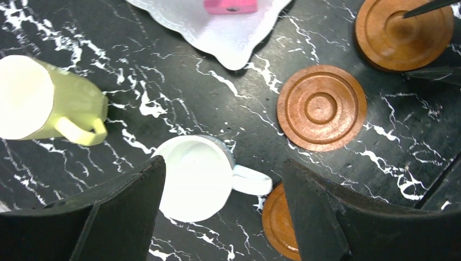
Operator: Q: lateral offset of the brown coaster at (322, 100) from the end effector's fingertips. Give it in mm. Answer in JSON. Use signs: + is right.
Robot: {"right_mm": 124}
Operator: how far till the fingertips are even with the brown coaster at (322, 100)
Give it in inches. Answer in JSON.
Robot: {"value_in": 5.5}
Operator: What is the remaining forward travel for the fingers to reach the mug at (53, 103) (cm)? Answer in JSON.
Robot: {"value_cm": 8.4}
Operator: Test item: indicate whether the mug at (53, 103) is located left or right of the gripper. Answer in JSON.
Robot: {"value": "left"}
